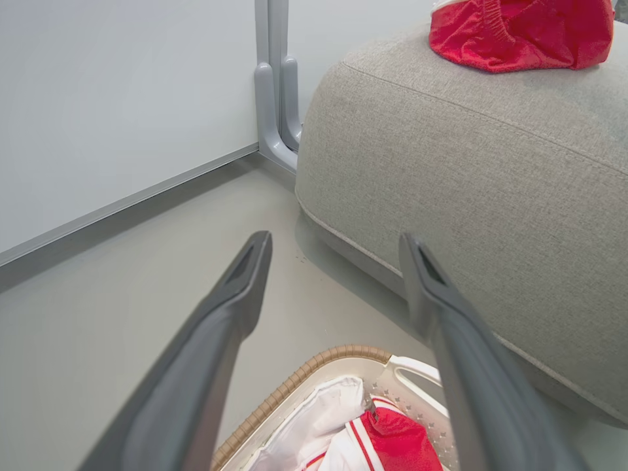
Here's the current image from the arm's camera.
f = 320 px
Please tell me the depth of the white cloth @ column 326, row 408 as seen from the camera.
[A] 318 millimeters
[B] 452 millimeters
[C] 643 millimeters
[A] 318 millimeters
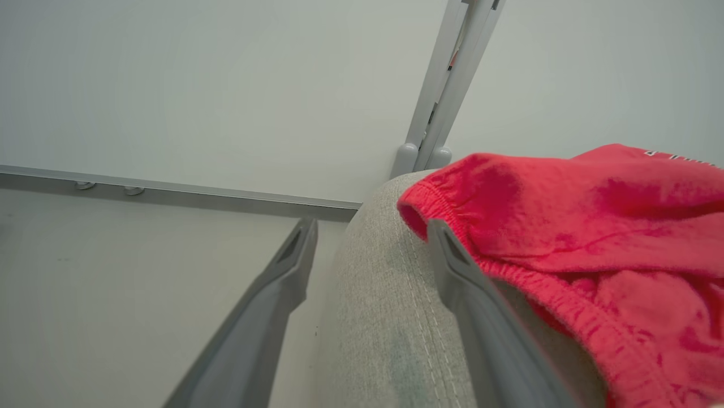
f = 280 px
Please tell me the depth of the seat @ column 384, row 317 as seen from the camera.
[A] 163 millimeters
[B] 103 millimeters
[A] 163 millimeters
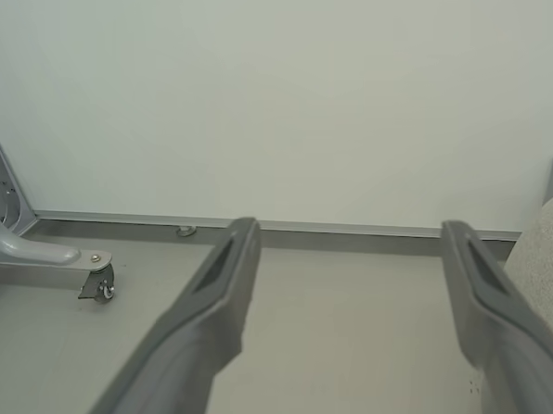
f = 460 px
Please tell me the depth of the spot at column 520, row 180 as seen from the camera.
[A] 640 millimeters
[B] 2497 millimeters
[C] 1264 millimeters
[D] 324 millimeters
[A] 640 millimeters
